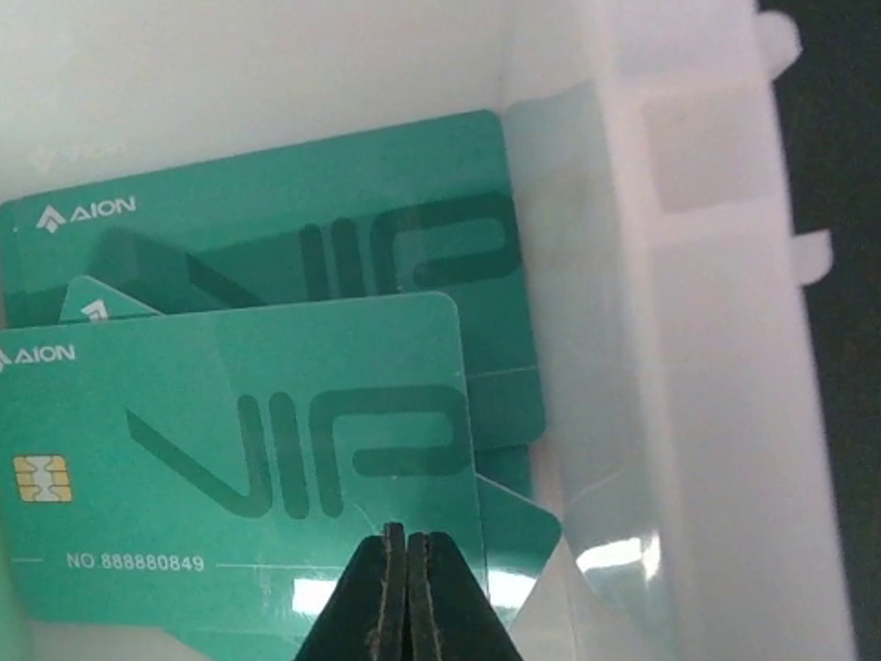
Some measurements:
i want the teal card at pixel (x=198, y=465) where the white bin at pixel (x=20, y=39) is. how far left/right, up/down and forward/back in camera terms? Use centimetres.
Left by 0.7 cm; up by 5.1 cm; back by 4.3 cm.
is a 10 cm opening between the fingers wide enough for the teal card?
Yes.
